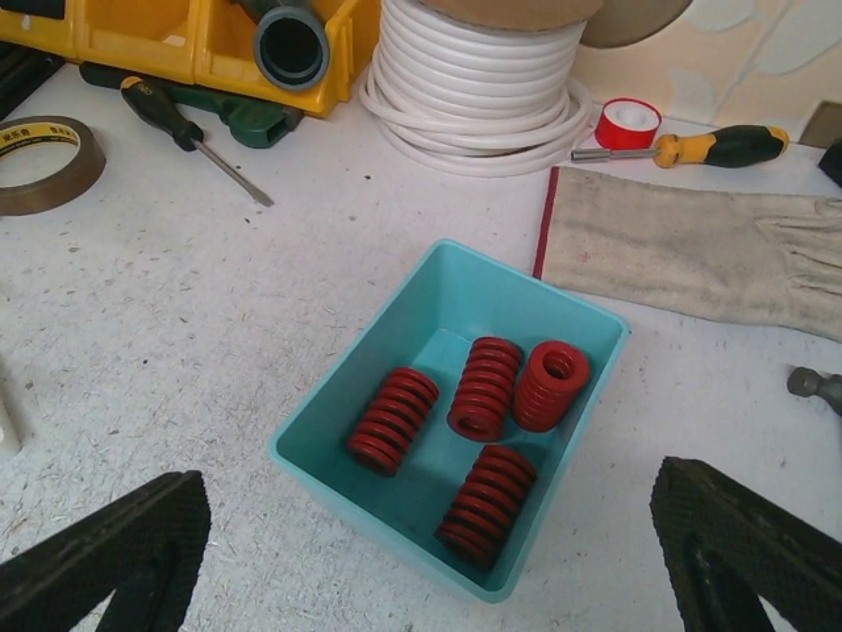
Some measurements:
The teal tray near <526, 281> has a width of 11 centimetres.
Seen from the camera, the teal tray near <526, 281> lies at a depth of 26 centimetres.
